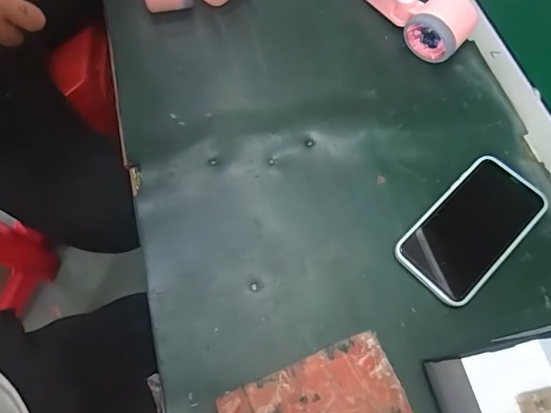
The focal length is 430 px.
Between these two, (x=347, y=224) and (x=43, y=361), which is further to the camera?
(x=43, y=361)

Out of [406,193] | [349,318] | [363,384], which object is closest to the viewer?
[363,384]

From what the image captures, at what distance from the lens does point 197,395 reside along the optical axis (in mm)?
361

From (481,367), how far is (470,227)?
14.7cm

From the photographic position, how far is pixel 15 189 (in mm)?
568

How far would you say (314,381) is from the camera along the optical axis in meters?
0.333

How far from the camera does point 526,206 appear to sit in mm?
425

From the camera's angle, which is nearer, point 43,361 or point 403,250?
point 403,250

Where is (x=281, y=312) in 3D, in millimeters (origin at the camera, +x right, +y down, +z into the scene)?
(4, 93, 392)

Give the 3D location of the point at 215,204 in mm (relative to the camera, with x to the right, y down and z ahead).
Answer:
(-59, -2, 427)

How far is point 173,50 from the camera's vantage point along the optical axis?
0.492m

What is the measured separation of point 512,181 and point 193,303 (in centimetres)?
32.4

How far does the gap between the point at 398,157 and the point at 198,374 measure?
0.282 m

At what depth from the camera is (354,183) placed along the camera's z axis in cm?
44.2

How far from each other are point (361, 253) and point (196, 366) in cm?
17.7

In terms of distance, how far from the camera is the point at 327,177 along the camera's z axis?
1.451 ft

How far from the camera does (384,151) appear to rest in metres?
0.458

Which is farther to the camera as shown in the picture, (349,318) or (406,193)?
(406,193)

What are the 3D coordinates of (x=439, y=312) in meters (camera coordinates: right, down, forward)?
(0.141, 0.091, 0.393)

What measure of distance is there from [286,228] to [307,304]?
7.4 centimetres

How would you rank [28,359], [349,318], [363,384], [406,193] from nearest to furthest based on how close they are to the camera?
[363,384], [349,318], [406,193], [28,359]

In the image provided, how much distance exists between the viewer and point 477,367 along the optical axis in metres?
0.308

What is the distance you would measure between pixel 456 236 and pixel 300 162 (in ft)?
0.536
